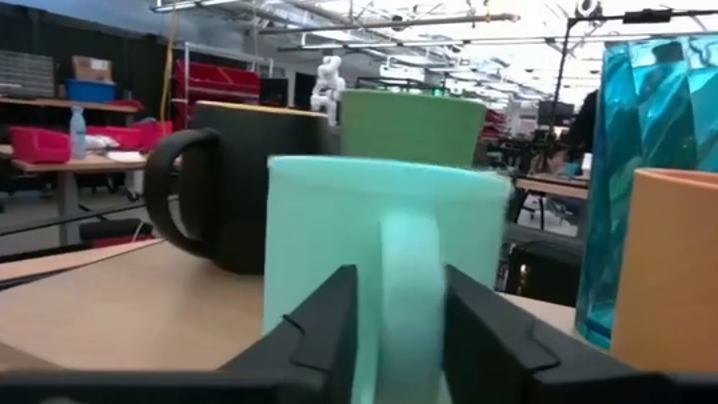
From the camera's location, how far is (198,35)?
502.0cm

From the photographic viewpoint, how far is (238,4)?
4989 millimetres

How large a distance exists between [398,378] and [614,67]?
0.198m

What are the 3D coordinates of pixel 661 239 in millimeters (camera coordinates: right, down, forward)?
(77, 9, 110)

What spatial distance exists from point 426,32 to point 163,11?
2.971 meters

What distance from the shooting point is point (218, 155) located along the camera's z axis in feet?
0.822

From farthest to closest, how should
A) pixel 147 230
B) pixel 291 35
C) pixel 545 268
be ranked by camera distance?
pixel 291 35 > pixel 147 230 > pixel 545 268

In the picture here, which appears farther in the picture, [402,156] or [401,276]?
[402,156]

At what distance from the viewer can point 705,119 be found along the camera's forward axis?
18.9 cm

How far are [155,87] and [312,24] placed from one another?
1929mm

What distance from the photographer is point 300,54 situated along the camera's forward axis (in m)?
5.211

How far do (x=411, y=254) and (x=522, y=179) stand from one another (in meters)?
2.599

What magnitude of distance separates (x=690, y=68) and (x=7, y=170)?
2299 millimetres

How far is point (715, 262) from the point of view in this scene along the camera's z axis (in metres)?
0.098

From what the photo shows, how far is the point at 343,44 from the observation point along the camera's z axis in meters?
5.058

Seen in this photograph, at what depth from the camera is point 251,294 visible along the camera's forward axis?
25.8 cm

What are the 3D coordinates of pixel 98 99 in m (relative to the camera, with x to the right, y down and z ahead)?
(-2.326, -0.915, 3.775)

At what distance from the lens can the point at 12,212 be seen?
123.20 inches

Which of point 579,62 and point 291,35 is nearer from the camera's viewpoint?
point 579,62

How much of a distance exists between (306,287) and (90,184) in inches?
175.24

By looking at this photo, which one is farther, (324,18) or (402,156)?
(324,18)

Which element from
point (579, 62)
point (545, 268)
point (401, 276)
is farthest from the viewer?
point (579, 62)

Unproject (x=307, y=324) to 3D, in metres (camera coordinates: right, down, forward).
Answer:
(-0.009, 0.020, 0.071)
